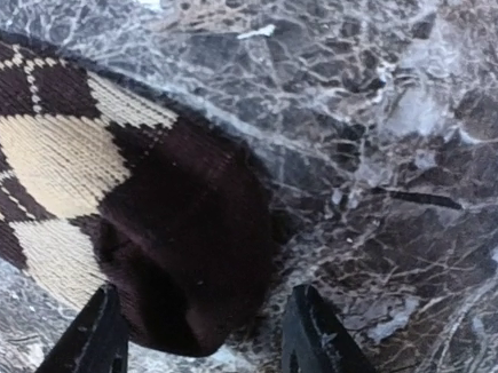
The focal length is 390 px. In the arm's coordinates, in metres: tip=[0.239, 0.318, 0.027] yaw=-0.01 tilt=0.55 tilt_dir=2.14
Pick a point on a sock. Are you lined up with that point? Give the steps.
Sock: at (80, 181)
Going straight down, the gripper lands at: (216, 298)
Gap right in the picture ≈ -0.038 m
Gap up in the picture ≈ 0.025 m
Picture right, in the arm's axes = (cos(yaw), sin(yaw)) = (cos(-0.01), sin(-0.01)) = (1.000, -0.010)
Picture up, in the arm's axes = (-sin(yaw), cos(yaw)) = (0.010, 1.000)
Move = gap right × picture right + gap up × picture up = -0.038 × (1.000, -0.010) + 0.025 × (0.010, 1.000) = (-0.038, 0.025) m
Goal = tip + move = (0.239, 0.318) + (-0.038, 0.025) = (0.201, 0.343) m
Distance to move = √((-0.038)² + 0.025²) = 0.045 m
Lined up (within 0.02 m)? 0.045 ≥ 0.02, so no
